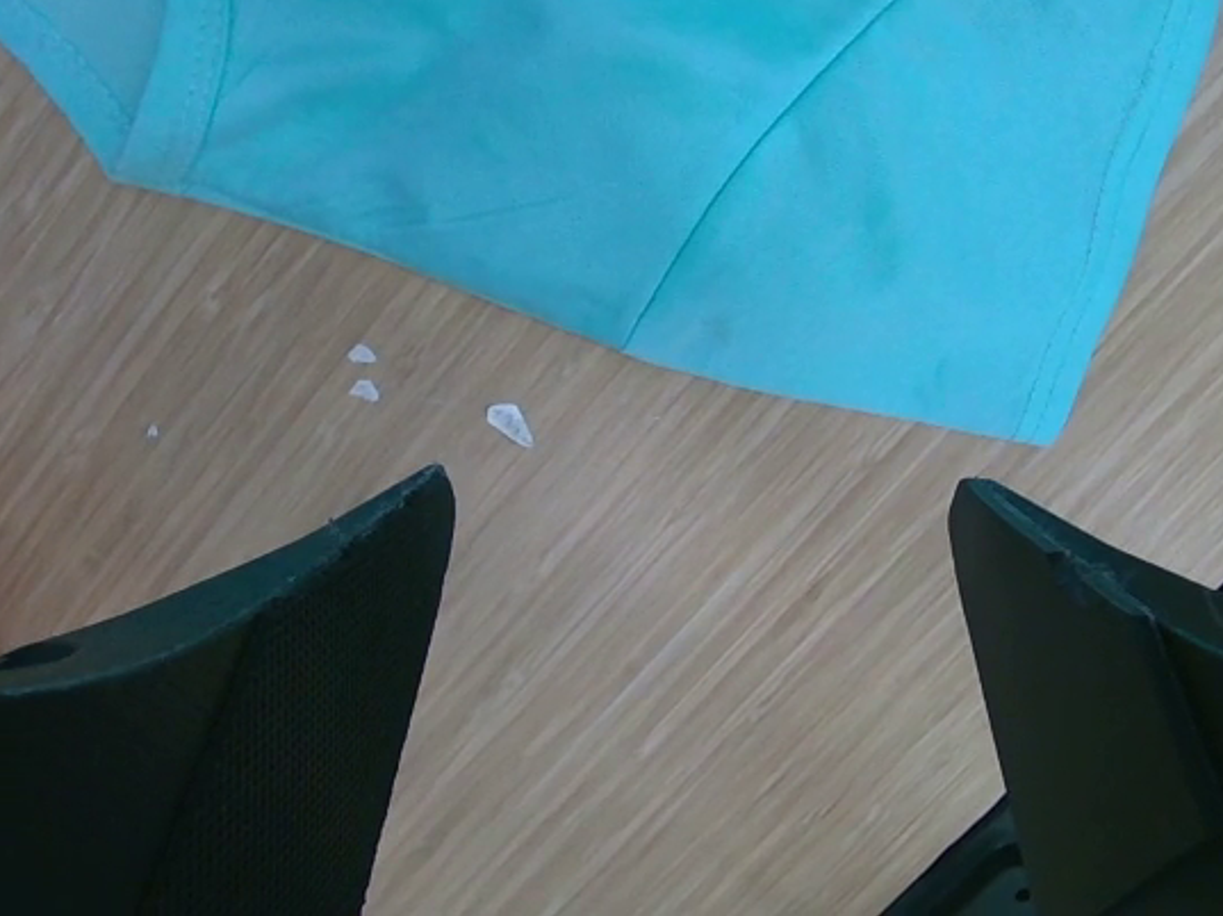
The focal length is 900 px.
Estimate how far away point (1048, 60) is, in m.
0.243
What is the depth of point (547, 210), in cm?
23.4
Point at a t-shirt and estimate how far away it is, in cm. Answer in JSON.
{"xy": [800, 110], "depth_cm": 23.9}
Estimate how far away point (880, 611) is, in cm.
29.3
